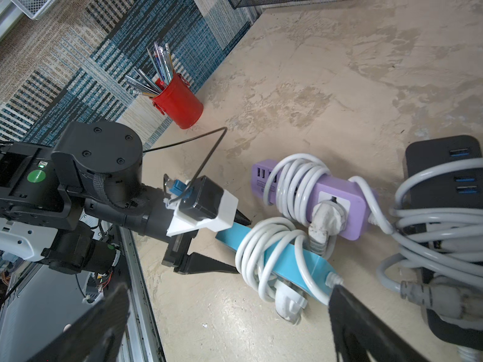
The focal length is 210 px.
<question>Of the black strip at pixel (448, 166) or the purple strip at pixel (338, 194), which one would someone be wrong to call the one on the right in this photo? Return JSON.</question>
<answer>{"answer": "the purple strip"}</answer>
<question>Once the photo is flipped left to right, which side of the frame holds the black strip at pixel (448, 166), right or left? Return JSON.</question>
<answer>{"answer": "left"}</answer>
